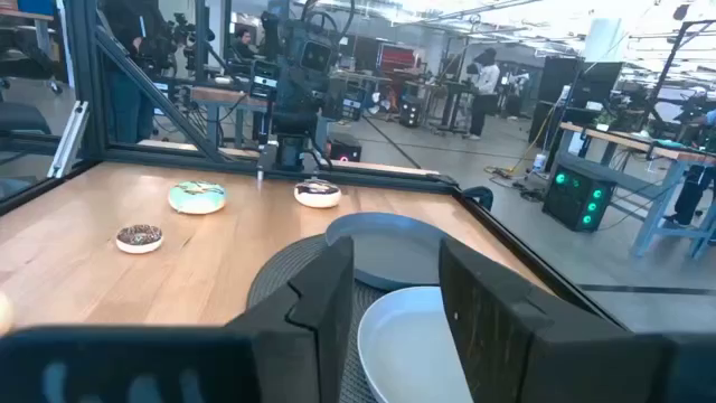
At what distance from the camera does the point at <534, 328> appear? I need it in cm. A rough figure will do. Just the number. 6
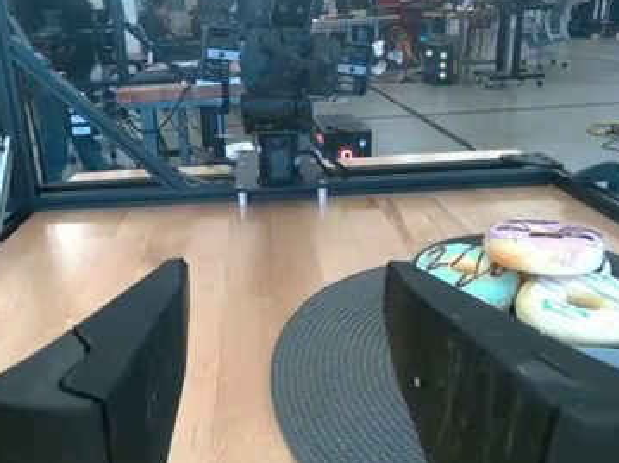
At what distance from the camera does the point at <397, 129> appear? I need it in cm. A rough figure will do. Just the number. 329
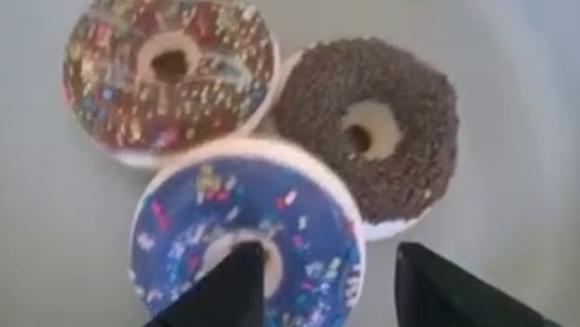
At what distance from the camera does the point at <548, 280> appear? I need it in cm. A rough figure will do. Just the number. 15
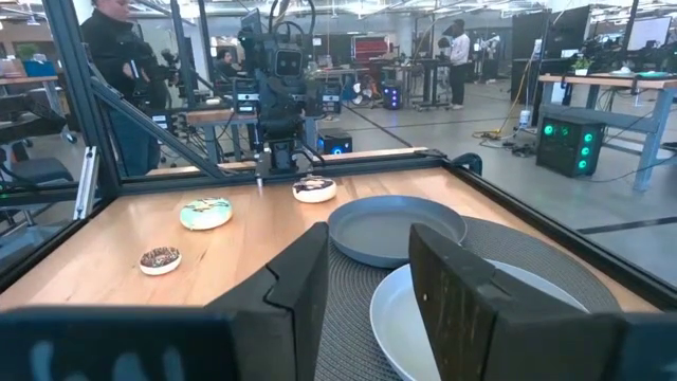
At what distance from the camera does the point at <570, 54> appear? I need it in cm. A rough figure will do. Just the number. 272
